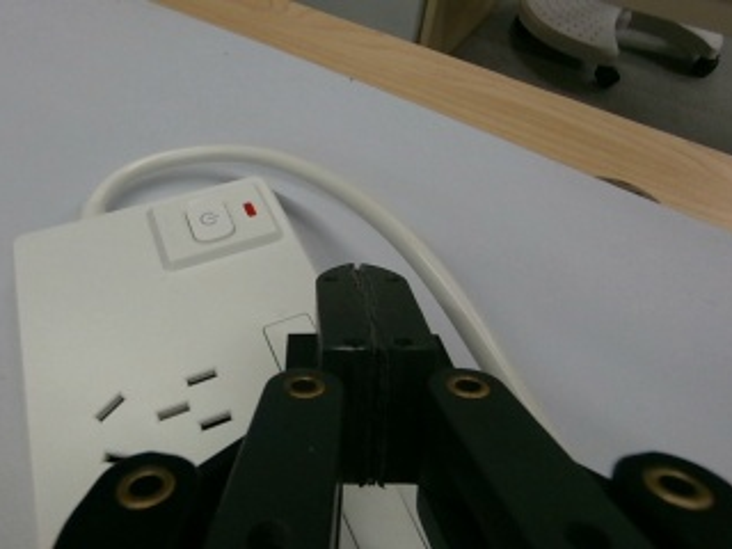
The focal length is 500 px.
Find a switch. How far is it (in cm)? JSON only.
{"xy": [209, 220], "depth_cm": 16.0}
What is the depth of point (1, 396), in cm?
14.8
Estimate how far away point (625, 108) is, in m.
1.376
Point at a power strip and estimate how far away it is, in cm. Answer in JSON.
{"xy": [165, 287], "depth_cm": 14.6}
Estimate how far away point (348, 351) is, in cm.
7.7
